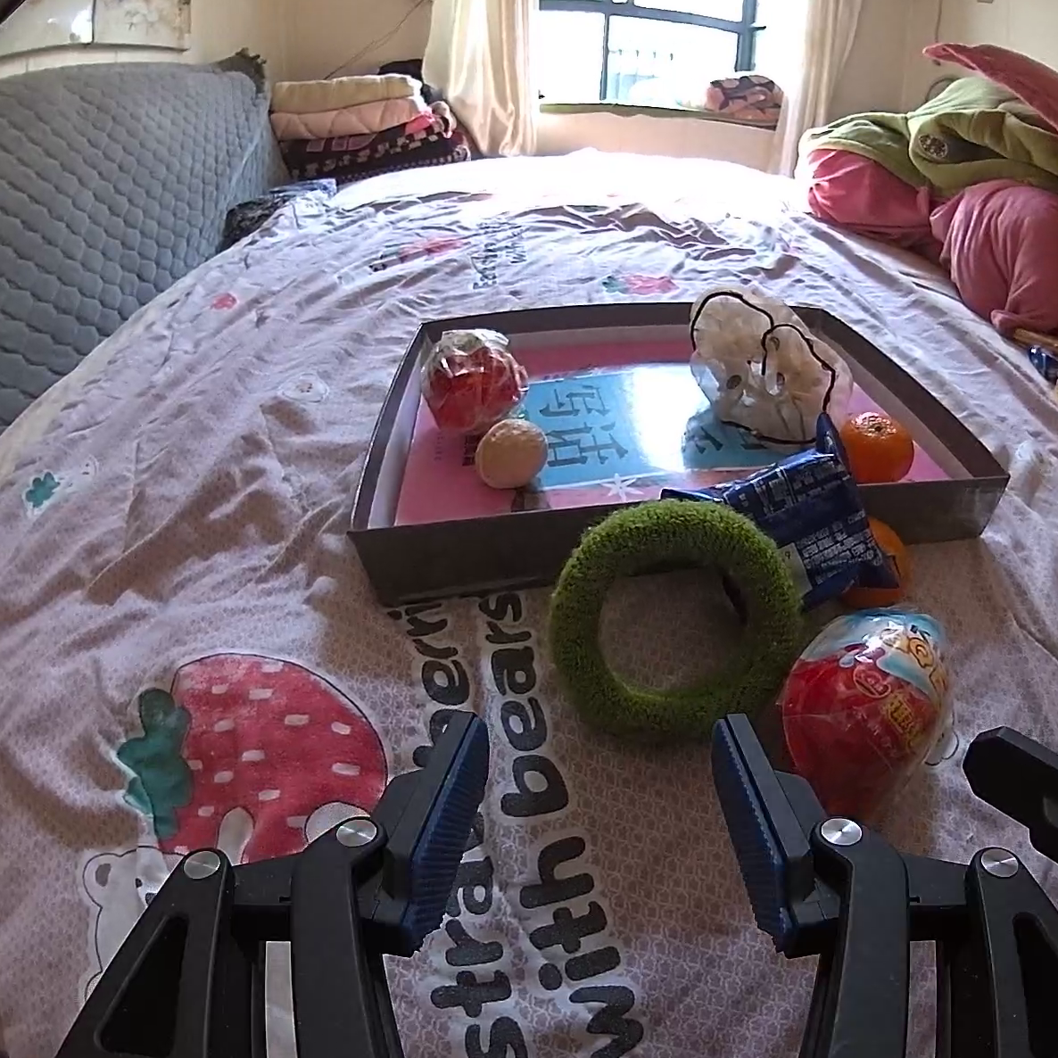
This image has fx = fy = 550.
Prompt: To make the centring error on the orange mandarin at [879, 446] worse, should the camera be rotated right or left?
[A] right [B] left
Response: B

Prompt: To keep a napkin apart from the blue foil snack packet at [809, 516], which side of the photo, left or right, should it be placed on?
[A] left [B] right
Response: A

